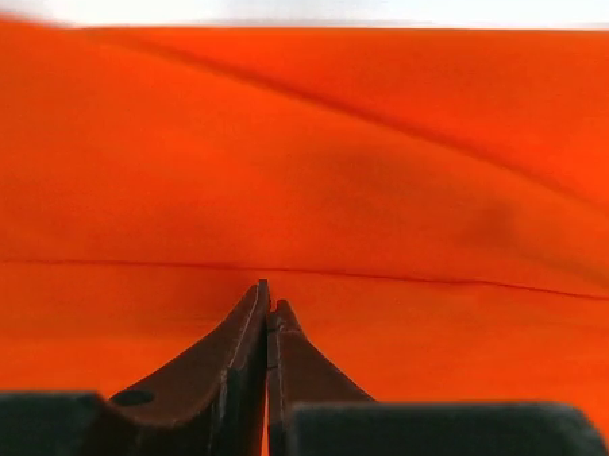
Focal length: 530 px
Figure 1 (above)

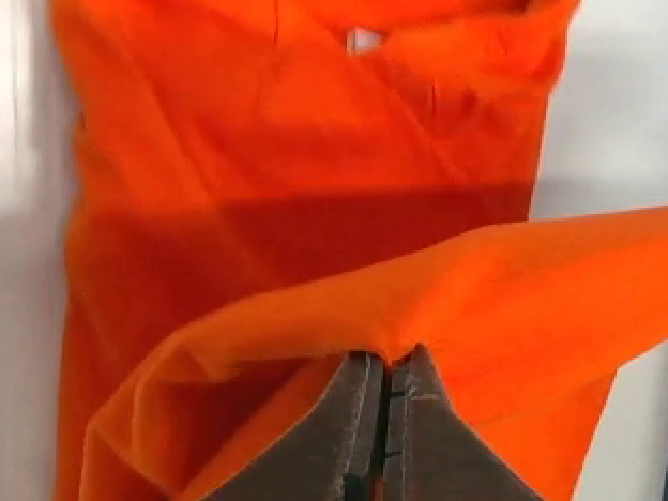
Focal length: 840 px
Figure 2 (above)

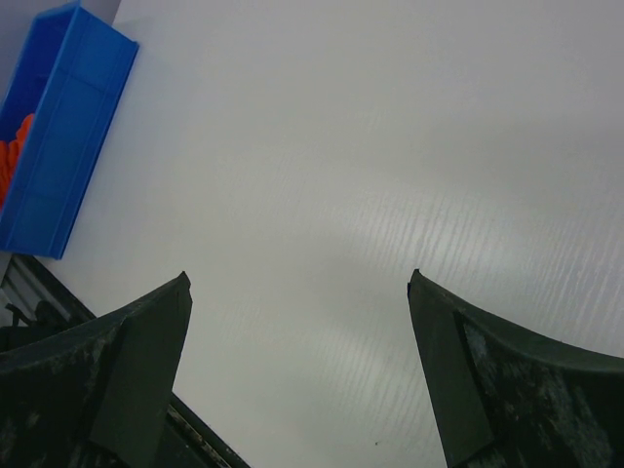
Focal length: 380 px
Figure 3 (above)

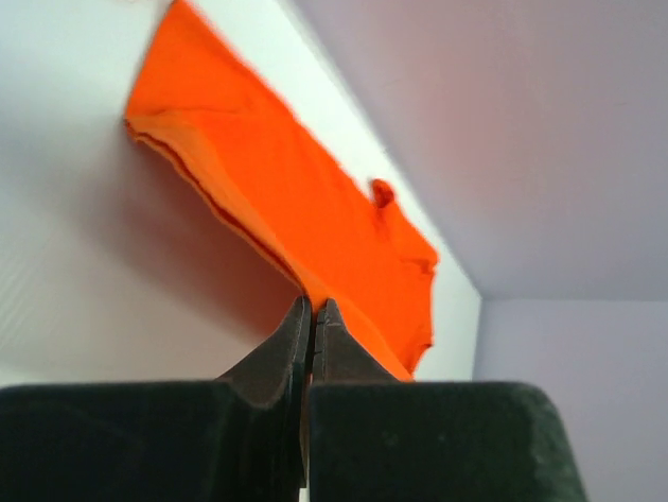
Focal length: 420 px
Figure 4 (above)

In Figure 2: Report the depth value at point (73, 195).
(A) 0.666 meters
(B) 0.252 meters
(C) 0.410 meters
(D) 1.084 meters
(B)
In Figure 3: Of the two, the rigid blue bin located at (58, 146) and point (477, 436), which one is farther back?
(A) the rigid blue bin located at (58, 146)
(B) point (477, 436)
(A)
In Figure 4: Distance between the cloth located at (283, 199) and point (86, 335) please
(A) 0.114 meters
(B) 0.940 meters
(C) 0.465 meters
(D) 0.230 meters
(D)
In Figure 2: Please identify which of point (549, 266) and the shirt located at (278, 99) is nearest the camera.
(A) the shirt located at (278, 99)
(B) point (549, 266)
(B)
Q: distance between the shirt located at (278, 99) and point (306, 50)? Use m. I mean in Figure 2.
0.019 meters
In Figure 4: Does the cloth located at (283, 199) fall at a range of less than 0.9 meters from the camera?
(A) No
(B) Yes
(B)
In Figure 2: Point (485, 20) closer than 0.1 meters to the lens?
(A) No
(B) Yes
(A)
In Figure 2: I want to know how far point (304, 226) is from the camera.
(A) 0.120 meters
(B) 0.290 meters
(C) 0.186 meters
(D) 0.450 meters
(B)
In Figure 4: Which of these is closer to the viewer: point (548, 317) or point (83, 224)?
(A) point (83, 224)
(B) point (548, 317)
(A)
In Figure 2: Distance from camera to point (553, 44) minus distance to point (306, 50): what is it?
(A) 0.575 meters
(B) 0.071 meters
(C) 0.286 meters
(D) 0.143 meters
(B)
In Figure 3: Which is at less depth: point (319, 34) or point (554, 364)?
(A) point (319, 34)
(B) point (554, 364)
(B)
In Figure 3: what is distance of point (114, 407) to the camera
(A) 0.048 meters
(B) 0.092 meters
(B)
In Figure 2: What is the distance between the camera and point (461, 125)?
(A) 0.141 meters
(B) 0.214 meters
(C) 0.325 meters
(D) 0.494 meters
(C)
